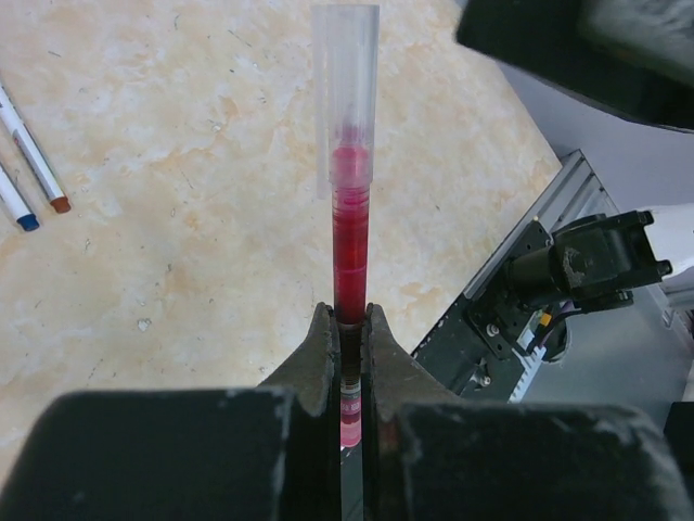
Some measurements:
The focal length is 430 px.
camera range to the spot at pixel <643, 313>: 25.4 in
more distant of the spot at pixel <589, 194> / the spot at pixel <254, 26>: The spot at pixel <589, 194>
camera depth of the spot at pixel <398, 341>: 15.6 in
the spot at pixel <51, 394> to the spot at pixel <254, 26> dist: 13.9 in
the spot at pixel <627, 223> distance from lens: 14.7 in
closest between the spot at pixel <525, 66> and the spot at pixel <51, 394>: The spot at pixel <525, 66>
